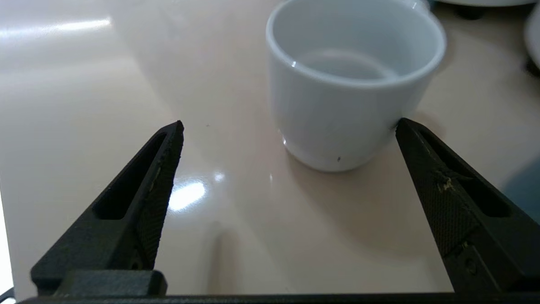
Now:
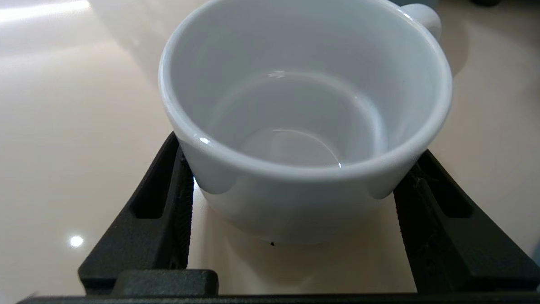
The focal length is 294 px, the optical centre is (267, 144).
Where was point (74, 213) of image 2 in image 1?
hidden
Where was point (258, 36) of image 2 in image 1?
[301, 23]
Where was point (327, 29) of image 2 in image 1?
[350, 19]
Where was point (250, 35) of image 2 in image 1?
[296, 21]
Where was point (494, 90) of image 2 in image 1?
[475, 80]
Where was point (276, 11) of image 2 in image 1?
[315, 5]
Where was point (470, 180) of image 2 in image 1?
[455, 143]
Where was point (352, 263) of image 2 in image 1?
[365, 197]
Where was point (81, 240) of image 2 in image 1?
hidden
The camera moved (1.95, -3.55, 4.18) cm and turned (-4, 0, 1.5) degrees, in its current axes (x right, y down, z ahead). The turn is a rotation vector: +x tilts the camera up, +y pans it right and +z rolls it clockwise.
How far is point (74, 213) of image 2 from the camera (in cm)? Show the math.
In image 1: hidden, so can't triangulate
Depth by eye ≈ 14.9 cm
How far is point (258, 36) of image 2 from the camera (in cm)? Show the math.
In image 1: (301, 23)
Lens distortion: small
With the camera's turn undone = (301, 23) rotated by (4, 0, -1.5) degrees = (299, -3)
Shift in x = 299 - 258 = 41 px
Pixels from centre = 299 - 267 = 32 px
Depth = (focal length * move right - pixels from centre * move ahead) / shift = (294 * 1.95 - 32 * 4.18) / 41 = (573.3 - 133.76) / 41 = 439.54 / 41 = 10.7 cm
